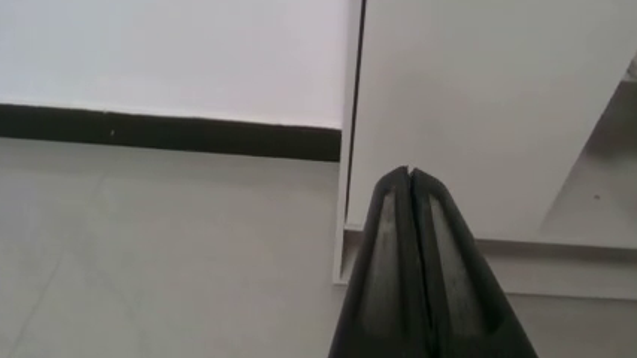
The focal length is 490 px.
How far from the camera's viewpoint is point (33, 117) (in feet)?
2.83

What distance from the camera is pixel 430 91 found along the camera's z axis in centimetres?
47.2

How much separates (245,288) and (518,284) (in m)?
0.42

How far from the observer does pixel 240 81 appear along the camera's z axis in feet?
2.61

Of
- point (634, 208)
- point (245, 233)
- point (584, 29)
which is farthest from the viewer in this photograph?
point (245, 233)

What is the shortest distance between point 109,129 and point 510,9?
2.273 feet

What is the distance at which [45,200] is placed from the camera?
2.665 ft

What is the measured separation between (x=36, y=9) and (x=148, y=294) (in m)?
0.44

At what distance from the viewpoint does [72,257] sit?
0.75 metres

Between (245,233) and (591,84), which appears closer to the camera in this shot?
(591,84)

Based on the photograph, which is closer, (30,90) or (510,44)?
(510,44)

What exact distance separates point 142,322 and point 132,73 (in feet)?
1.27

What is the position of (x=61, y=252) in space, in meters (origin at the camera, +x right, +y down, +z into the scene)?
(-0.375, 0.110, 0.750)

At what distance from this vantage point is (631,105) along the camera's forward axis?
29.93 inches

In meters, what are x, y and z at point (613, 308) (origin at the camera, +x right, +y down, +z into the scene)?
(0.466, 0.203, 0.709)

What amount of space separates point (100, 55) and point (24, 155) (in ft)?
0.77

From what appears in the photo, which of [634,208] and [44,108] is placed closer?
[634,208]

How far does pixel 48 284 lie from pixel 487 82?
646 mm

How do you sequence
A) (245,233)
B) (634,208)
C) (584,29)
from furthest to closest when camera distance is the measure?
(245,233), (634,208), (584,29)

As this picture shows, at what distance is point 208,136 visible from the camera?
0.86 meters

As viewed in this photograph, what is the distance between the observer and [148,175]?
2.781 ft

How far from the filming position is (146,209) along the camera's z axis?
0.80 m

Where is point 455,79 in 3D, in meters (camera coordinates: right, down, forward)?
(0.132, -0.095, 0.460)
